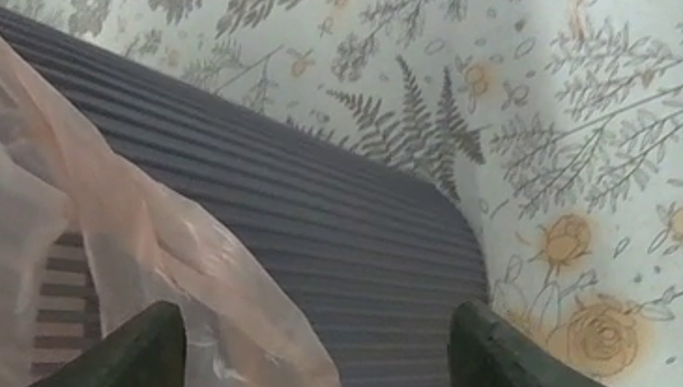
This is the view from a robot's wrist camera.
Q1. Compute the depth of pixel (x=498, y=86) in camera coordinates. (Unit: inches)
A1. 13.5

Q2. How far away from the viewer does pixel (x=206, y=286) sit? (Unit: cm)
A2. 16.2

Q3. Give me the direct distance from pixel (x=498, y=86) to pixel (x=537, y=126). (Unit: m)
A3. 0.026

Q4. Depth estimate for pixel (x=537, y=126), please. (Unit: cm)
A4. 32.9

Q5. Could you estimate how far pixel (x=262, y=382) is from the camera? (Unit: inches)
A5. 6.7

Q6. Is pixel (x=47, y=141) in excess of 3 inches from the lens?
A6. yep

